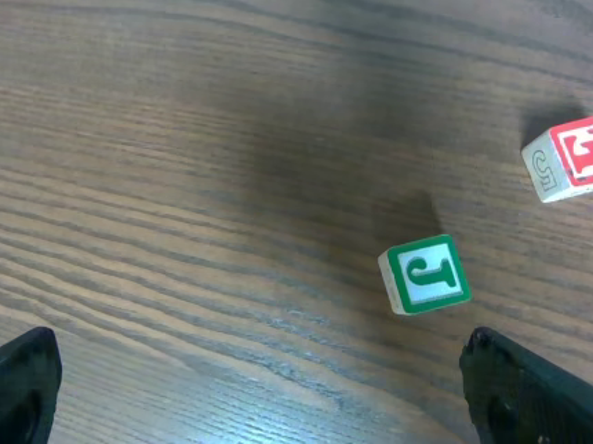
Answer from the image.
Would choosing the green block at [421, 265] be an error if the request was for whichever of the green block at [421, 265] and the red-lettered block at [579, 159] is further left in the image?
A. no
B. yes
A.
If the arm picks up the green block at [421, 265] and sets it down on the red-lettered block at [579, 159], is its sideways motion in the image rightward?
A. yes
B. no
A.
